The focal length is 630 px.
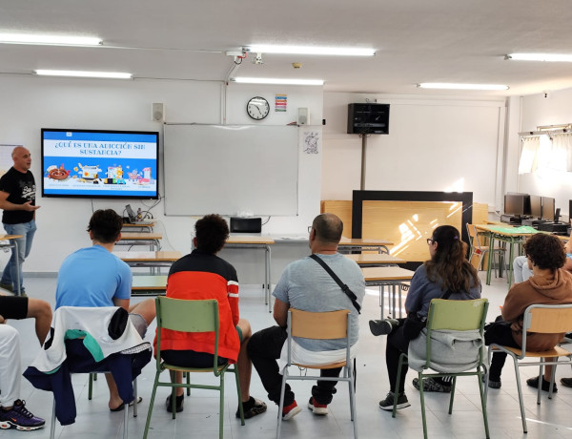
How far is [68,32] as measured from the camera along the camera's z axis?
571cm

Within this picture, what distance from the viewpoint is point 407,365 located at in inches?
150

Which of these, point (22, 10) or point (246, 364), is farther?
point (22, 10)

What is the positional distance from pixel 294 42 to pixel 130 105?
3.48 metres

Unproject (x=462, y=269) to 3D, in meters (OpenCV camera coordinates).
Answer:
(1.00, 0.28, 3.57)

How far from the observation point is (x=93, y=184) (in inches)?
338

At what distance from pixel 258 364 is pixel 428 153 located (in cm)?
732

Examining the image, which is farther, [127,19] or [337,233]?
[127,19]

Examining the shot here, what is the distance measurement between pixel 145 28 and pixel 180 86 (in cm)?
324

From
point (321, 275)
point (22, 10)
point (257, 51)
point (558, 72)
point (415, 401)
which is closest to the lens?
point (321, 275)

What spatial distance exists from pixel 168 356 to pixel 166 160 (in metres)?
5.76

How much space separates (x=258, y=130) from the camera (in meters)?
8.84

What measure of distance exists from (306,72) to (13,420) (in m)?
5.56

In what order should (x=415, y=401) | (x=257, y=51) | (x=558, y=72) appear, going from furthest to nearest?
(x=558, y=72) > (x=257, y=51) > (x=415, y=401)

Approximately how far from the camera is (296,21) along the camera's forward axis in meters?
5.10

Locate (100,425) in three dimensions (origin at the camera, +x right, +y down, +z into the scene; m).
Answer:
(-1.03, 1.14, 3.50)

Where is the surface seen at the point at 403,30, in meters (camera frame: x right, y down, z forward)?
(1.00, -1.60, 5.35)

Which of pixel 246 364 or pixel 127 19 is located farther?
pixel 127 19

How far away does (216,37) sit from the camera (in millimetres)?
5844

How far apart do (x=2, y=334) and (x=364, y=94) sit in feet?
24.8

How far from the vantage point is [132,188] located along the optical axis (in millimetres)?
8672

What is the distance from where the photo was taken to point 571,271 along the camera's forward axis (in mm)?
4824

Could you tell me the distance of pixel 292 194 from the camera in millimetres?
8977
